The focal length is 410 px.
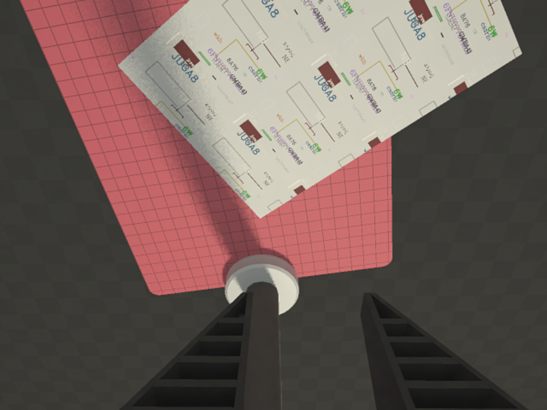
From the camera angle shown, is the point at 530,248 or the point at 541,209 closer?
the point at 541,209

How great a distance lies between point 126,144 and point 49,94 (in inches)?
3.17

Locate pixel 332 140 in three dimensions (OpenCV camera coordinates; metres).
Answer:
(0.060, -0.065, 0.412)

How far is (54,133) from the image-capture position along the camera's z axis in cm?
40.6

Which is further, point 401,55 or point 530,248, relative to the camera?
point 530,248

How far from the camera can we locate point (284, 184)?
43.9 cm

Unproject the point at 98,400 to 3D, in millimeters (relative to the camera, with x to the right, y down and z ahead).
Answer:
(-275, 307, 646)

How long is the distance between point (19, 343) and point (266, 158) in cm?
44.8

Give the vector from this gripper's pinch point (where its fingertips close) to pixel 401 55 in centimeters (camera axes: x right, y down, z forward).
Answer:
(10.4, -16.4, 24.6)

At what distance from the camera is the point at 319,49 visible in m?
0.365

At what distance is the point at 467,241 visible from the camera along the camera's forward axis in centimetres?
48.3

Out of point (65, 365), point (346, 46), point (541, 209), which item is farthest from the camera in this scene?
point (65, 365)

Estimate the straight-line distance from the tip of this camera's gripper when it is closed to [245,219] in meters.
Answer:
0.343

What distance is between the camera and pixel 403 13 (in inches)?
13.77

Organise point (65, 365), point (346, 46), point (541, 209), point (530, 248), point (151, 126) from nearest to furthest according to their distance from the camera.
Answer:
point (346, 46) < point (151, 126) < point (541, 209) < point (530, 248) < point (65, 365)

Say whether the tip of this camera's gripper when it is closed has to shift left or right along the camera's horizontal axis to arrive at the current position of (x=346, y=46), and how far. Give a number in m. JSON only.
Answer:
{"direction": "right", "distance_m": 0.054}

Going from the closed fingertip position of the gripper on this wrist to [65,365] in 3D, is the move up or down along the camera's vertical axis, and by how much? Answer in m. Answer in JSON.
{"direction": "down", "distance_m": 0.204}

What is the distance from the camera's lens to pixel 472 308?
0.544 meters

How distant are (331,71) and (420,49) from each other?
81mm

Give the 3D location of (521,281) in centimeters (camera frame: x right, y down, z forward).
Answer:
(31.3, 9.7, 51.9)

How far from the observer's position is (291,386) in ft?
2.073

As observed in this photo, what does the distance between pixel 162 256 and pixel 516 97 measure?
1.349ft

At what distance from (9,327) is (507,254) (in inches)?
25.54

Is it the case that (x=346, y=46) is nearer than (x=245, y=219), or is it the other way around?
(x=346, y=46)

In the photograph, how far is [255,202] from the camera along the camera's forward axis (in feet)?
1.477

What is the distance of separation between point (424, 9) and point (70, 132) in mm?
346

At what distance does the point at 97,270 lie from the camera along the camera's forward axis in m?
0.502
